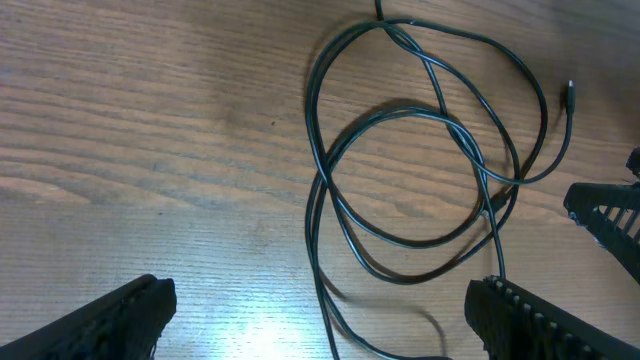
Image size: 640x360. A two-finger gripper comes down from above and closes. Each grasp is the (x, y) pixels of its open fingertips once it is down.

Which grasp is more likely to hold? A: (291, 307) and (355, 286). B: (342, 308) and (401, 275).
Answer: A

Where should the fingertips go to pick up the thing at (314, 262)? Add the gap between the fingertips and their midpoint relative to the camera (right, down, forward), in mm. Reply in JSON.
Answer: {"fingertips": [[301, 289], [335, 277]], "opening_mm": 31, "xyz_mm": [-3, 86, 270]}

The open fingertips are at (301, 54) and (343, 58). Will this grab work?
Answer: No

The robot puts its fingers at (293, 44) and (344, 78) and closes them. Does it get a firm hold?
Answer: Yes

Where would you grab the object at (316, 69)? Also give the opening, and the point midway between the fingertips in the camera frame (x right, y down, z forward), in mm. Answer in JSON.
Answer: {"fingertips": [[303, 54], [332, 73]], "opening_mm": 28, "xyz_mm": [-3, -95, 265]}

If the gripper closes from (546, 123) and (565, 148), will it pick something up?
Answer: Yes

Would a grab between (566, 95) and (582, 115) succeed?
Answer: No

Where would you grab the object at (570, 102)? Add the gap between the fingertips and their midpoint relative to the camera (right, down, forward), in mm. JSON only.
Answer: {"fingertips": [[531, 138], [563, 165]], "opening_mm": 47, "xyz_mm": [220, -28, 315]}

